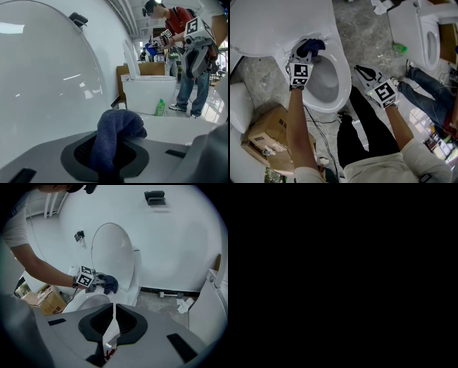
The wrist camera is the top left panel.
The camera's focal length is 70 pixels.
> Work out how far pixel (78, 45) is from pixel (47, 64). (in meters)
0.10 m
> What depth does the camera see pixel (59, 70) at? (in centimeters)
10 cm
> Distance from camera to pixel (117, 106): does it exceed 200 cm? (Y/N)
N
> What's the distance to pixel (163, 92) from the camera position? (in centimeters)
68 cm
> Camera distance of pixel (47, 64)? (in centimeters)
8 cm
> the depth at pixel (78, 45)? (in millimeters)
144 mm
